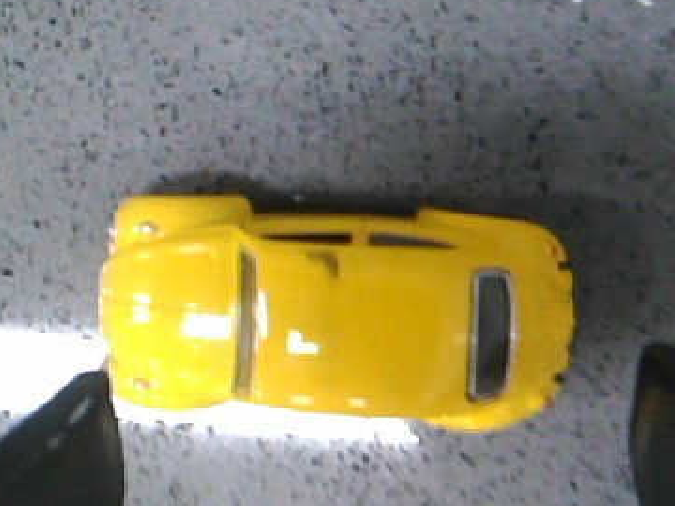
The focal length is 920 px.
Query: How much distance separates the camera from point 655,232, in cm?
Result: 21.6 centimetres
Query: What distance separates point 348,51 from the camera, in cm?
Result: 21.8 centimetres
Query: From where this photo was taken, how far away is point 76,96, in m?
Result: 0.224 metres
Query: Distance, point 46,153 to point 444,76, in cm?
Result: 9.8 centimetres
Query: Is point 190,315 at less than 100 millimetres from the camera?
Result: no
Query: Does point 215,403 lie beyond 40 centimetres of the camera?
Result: no
